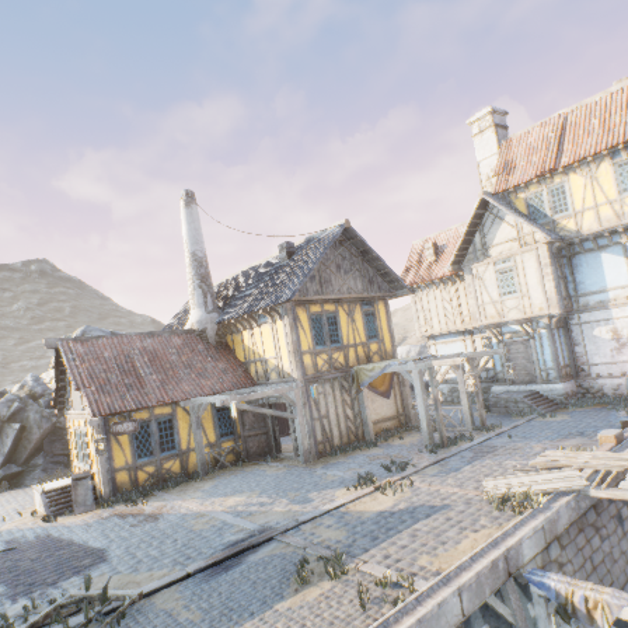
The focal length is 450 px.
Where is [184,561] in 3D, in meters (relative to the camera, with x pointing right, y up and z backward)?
(-2.69, -5.13, -8.83)

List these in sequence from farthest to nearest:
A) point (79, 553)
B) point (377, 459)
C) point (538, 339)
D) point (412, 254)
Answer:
point (412, 254), point (538, 339), point (377, 459), point (79, 553)

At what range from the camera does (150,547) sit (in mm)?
9816

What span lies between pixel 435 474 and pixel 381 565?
211 inches

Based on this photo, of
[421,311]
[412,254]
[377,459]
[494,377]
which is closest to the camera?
[377,459]

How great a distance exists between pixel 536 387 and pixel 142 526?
17.2 m

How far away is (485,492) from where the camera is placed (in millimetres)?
9926

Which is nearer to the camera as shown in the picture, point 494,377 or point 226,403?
point 226,403

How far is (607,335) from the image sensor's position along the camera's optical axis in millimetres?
19490

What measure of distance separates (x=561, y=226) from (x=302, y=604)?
18885mm

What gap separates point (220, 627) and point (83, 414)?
11214 mm

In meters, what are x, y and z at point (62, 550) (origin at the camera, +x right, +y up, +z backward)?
(-6.23, -5.85, -10.36)

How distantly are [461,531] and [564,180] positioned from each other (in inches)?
658

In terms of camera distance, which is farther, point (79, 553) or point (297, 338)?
point (297, 338)

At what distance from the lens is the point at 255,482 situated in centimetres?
1422

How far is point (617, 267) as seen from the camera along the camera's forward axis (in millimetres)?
19175

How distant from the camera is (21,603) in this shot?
783 cm

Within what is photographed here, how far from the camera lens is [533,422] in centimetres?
1750

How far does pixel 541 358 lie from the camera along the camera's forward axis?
2057cm

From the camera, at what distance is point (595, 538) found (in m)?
10.0

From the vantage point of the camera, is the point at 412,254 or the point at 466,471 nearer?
the point at 466,471

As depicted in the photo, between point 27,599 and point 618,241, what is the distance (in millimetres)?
22445

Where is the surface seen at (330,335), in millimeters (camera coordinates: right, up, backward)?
(574, -920, -17798)
